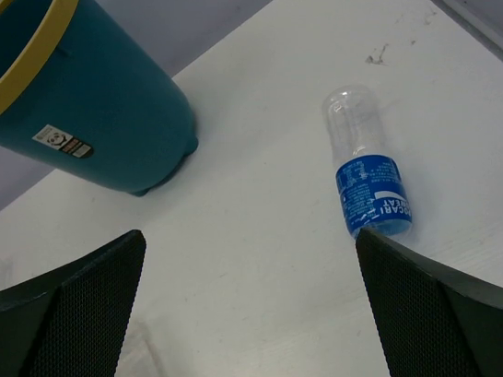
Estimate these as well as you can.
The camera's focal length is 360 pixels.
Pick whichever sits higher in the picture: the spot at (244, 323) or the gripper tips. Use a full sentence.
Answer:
In the picture, the gripper tips appear higher than the spot at (244, 323).
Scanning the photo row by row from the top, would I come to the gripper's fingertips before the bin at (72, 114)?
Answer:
No.
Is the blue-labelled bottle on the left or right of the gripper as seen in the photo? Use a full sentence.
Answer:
Relative to my fingers, the blue-labelled bottle is on my right.
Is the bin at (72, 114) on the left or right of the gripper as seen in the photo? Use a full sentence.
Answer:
Relative to my fingers, the bin is on my left.
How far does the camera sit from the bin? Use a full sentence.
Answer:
As far as I can tell, the bin is 409 millimetres from the camera.
